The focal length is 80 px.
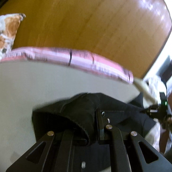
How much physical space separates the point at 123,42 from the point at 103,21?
0.278m

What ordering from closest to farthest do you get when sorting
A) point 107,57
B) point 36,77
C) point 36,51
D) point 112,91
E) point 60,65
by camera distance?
point 36,77, point 36,51, point 60,65, point 112,91, point 107,57

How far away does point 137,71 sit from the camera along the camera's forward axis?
2.884 ft

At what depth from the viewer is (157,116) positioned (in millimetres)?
239

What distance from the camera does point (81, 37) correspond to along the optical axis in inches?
20.47

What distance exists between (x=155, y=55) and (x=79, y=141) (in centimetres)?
122.5

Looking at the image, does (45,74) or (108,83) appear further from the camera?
(108,83)

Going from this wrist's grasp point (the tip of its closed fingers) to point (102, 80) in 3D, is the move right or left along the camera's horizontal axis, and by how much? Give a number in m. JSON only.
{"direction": "right", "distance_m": 0.096}

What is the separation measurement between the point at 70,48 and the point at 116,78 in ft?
1.444

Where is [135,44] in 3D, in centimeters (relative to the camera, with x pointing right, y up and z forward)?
(48.0, 42.1, 62.7)

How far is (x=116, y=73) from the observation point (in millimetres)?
605

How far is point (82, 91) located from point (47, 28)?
19.05 inches

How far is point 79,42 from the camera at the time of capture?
0.549 m

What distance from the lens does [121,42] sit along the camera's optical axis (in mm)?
605

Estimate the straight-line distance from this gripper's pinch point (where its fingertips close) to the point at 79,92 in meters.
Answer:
0.233

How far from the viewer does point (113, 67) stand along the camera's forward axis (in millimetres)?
590

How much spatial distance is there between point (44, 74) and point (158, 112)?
0.555 meters

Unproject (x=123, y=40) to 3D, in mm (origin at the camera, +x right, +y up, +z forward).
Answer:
(322, 413, 586)

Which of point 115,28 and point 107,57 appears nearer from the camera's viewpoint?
point 115,28

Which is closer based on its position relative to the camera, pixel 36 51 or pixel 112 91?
pixel 36 51

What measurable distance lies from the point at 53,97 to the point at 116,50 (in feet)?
2.169

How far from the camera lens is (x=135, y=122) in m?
0.278

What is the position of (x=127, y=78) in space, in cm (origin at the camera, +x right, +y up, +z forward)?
(40.1, 7.3, 70.8)

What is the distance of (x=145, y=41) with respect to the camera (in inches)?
23.76

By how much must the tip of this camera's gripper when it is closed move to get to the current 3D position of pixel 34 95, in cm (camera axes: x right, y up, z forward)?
(-19.2, 0.9, 11.5)

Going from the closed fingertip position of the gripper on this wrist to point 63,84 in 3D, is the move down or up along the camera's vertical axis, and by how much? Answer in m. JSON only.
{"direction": "up", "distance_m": 0.048}

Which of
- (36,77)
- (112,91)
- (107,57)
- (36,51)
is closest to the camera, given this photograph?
(36,77)
